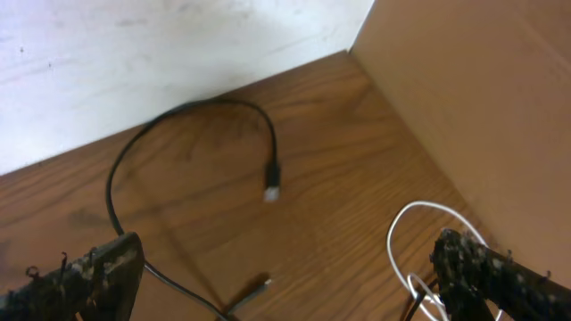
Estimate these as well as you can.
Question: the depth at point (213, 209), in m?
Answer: around 0.303m

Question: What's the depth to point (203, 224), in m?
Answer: around 0.295m

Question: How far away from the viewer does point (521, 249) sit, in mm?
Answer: around 330mm

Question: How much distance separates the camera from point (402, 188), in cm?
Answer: around 35.2cm

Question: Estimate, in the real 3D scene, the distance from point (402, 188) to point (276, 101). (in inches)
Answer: around 7.5in

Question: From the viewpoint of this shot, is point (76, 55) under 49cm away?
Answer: yes

